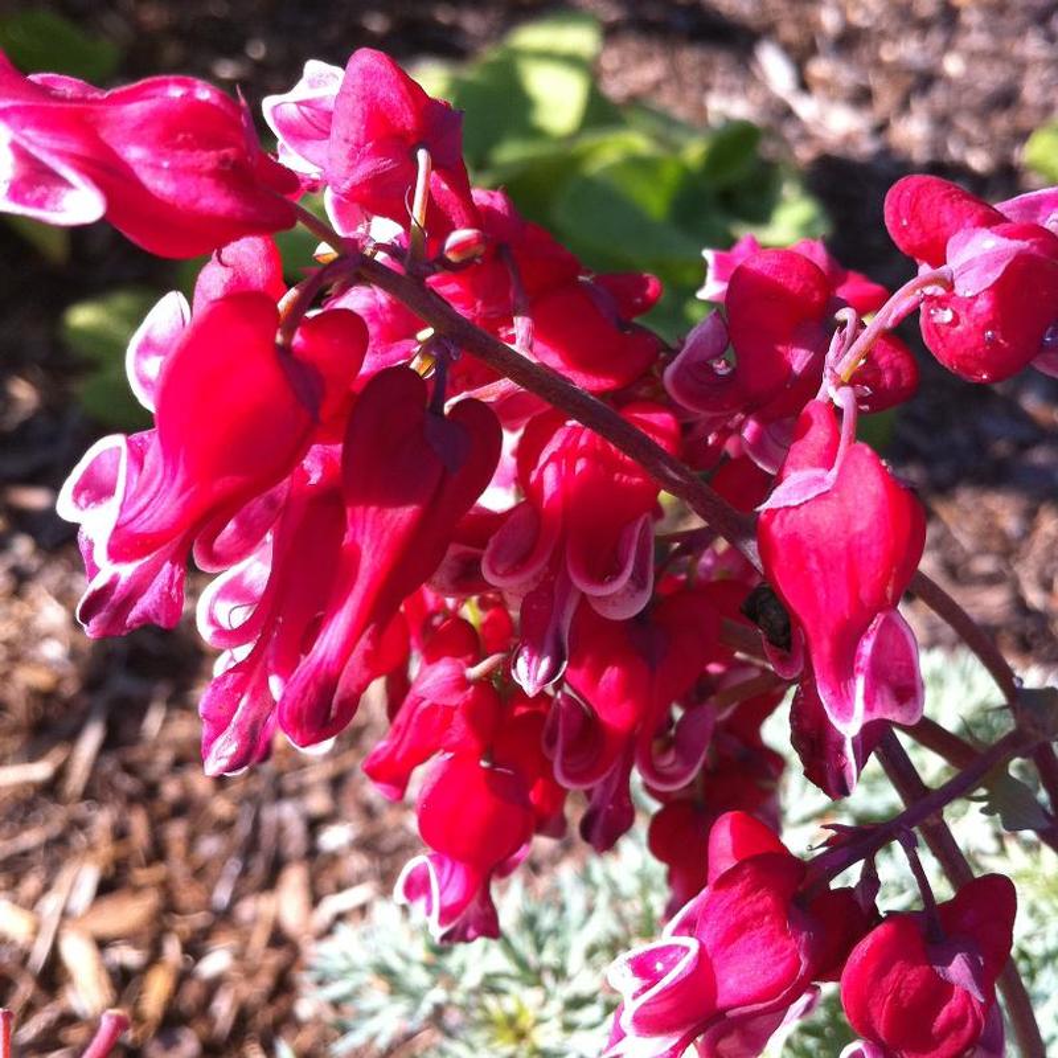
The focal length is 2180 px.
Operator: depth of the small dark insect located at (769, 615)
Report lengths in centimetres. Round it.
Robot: about 15 cm
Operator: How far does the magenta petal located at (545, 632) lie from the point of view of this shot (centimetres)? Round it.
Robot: about 15 cm
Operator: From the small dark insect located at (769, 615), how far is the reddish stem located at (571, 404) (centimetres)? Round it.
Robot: about 2 cm
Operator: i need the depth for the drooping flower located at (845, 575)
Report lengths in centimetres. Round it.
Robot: about 14 cm
